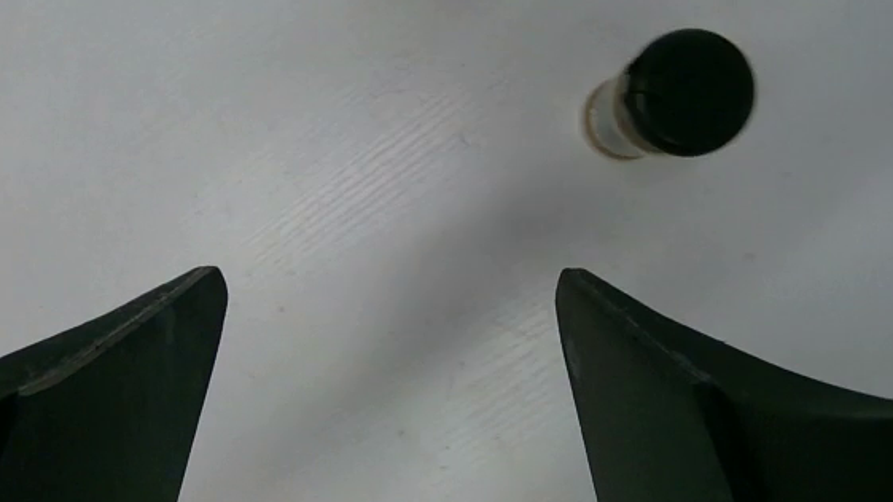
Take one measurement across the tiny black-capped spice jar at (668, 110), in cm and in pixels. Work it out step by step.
True span ≈ 3.9 cm
Endpoints: (667, 34), (670, 155)
Apparent span = √((670 - 667)² + (155 - 34)²) = 121 px
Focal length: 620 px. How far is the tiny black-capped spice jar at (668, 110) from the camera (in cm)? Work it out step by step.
Distance from the camera = focal length × true span / apparent span = 620 × 3.9 / 121 = 20.0 cm
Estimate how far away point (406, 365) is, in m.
0.32
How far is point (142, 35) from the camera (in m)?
0.32
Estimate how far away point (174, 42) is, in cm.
32.0
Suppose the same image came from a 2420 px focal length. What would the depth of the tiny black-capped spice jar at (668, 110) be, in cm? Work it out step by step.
Distance from the camera = focal length × true span / apparent span = 2420 × 3.9 / 121 = 78.0 cm
